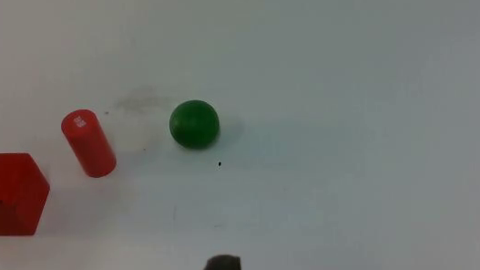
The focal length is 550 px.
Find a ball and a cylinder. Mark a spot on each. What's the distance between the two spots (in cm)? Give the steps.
Ball: at (194, 124), depth ≈ 48.0 cm
Cylinder: at (88, 143), depth ≈ 45.5 cm
Difference in the image plane ≈ 8.4 cm
Depth difference = 48.0 - 45.5 = 2.5 cm
Straight-line distance = √(difference in the image plane² + depth difference²) = √(8.4² + 2.5²) = 8.8 cm
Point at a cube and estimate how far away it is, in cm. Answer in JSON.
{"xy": [7, 193], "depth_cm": 42.3}
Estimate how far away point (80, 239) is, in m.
0.449
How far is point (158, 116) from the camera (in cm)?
53.4
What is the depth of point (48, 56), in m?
0.602
